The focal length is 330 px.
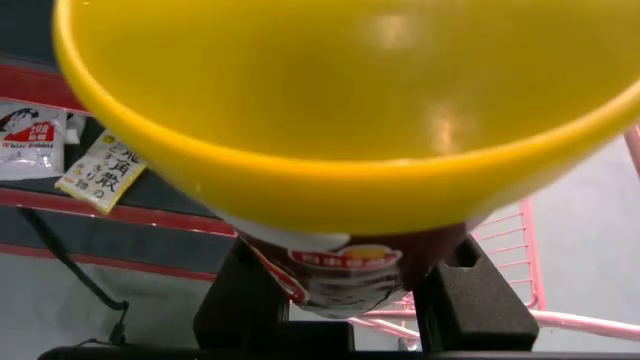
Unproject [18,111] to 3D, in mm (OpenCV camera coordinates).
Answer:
(-611, -141, 684)

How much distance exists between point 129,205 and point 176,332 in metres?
0.57

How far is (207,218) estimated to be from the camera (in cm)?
70.4

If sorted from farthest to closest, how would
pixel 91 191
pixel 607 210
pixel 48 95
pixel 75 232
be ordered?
1. pixel 607 210
2. pixel 75 232
3. pixel 91 191
4. pixel 48 95

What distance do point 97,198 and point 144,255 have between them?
42.0 centimetres

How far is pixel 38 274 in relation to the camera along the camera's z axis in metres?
1.06

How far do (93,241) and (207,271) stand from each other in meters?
0.36

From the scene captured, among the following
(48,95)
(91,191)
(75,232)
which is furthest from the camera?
(75,232)

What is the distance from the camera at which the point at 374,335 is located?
1.14m

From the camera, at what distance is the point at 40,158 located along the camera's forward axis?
67.5 cm

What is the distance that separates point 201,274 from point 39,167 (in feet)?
1.71

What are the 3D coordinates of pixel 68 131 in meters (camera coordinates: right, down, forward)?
(-0.524, -0.102, 0.702)

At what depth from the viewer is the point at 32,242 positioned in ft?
3.27

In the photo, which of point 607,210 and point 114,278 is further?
point 607,210

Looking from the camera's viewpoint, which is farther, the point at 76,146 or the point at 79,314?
the point at 79,314

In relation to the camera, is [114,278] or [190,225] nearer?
[190,225]

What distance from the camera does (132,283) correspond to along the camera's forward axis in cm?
108.9

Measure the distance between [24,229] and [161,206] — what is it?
63.3cm

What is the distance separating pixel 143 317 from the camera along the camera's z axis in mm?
1055

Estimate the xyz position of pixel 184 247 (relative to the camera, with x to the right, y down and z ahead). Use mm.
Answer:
(-413, 214, 1043)

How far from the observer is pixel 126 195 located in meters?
0.70

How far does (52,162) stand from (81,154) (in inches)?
2.03

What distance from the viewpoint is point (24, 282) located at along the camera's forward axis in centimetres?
104.7
